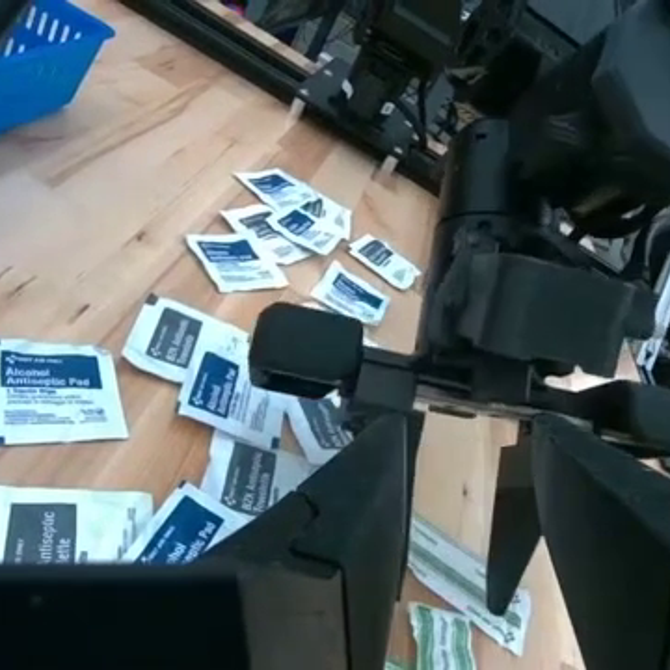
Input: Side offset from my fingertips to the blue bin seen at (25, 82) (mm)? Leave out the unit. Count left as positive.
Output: 222
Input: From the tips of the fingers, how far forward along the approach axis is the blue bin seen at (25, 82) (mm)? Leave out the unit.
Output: 250
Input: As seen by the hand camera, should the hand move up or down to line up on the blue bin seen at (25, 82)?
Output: up
